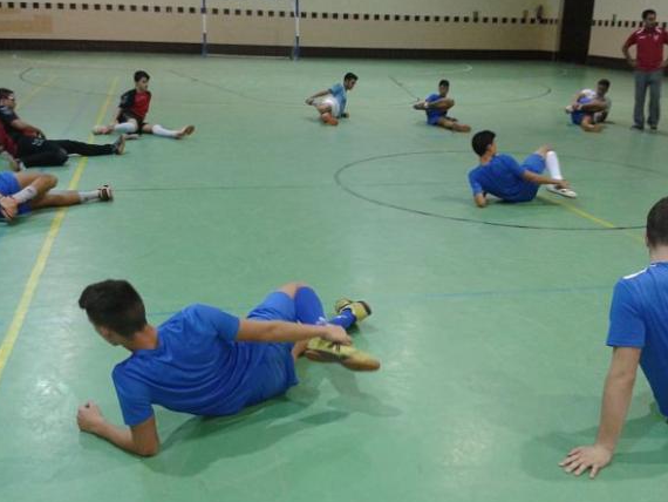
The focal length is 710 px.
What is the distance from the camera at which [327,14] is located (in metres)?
25.1

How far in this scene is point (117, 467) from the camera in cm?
298

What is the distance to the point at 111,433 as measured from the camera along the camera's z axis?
3.09 meters

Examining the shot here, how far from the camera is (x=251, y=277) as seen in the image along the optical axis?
504 cm

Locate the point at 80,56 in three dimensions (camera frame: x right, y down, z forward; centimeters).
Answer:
(-798, -611, 2230)

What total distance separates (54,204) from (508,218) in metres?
4.23

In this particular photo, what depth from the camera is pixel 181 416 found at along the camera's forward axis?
3.40 m

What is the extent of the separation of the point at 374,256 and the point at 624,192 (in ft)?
11.9

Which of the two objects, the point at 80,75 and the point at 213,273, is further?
the point at 80,75

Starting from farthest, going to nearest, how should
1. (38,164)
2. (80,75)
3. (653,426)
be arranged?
(80,75)
(38,164)
(653,426)

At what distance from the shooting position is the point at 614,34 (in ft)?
76.5

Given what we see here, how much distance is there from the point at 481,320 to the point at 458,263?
1069 millimetres

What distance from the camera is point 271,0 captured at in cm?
2465

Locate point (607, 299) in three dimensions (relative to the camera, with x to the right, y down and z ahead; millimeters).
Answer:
(1862, 331, 4783)

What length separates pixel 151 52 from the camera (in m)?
24.6

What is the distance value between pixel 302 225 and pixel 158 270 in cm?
155

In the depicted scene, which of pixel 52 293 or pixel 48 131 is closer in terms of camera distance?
pixel 52 293

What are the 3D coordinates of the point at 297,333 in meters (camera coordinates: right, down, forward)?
(-0.16, 0.36, 3.06)

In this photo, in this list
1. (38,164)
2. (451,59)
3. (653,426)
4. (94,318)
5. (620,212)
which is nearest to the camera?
(94,318)

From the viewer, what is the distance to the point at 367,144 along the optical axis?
394 inches

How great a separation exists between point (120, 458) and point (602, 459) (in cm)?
205

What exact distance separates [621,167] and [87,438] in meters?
7.75

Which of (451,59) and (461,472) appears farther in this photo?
(451,59)
